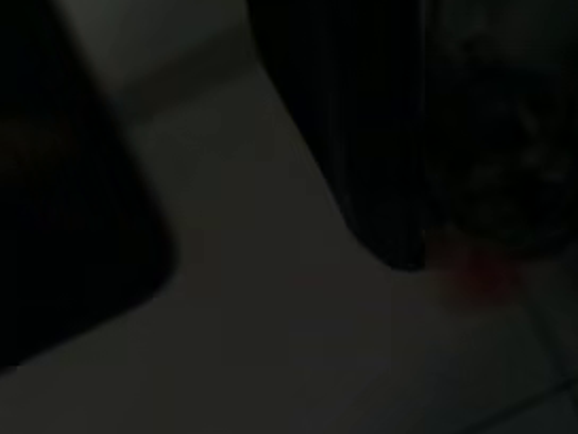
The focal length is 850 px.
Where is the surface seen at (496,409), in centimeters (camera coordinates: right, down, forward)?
(15.7, 14.6, 62.0)

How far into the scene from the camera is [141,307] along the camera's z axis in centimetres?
65.9

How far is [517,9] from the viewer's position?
0.088 metres

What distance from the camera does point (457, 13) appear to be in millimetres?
90

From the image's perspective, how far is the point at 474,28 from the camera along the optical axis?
0.090m

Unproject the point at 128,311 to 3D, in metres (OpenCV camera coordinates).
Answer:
(-0.120, 0.073, 0.661)

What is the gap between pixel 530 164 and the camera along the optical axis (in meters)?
0.087

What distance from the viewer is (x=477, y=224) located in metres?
0.091

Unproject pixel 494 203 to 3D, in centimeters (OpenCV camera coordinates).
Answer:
(2.2, -0.2, 8.9)

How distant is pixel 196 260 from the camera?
2.147 ft

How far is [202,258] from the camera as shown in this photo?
654mm

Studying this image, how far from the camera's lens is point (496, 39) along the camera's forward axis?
8.9 cm
